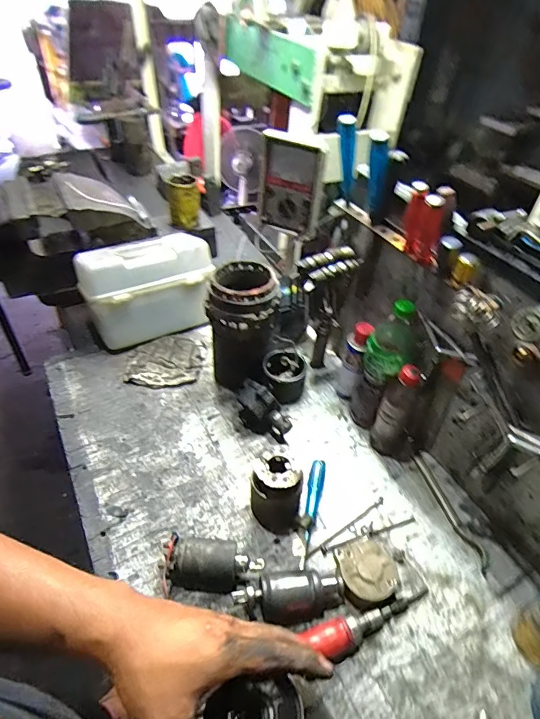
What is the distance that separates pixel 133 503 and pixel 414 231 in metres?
0.590

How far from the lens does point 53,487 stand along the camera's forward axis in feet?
5.428

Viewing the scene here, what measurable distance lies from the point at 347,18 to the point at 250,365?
44.49 inches

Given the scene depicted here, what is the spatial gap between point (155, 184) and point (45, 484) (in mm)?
1210

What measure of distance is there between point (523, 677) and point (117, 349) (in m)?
0.875

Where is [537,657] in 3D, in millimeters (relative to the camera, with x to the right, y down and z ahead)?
(351, 392, 559)

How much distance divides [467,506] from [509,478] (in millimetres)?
103

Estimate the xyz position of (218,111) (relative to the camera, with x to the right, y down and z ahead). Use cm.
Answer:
(-19.1, -91.8, 157.5)

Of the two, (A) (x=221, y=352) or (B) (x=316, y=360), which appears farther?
(B) (x=316, y=360)

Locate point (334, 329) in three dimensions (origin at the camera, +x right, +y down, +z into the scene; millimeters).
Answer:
(141, -66, 928)

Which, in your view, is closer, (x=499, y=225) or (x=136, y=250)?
(x=499, y=225)

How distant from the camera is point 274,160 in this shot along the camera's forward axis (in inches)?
31.19

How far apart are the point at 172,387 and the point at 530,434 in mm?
621

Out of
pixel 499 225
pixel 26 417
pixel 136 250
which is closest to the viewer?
pixel 499 225

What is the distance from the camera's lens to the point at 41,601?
1.126 feet

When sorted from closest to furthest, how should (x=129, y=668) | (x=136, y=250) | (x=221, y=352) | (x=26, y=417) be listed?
(x=129, y=668) < (x=221, y=352) < (x=136, y=250) < (x=26, y=417)

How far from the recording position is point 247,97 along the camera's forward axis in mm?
1763

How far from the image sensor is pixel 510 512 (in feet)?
2.141

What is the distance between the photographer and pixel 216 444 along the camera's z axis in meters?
0.777

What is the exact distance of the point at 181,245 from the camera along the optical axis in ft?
3.075

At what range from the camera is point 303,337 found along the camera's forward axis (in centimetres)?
98.1

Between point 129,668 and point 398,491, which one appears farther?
point 398,491

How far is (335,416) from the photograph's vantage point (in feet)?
2.757
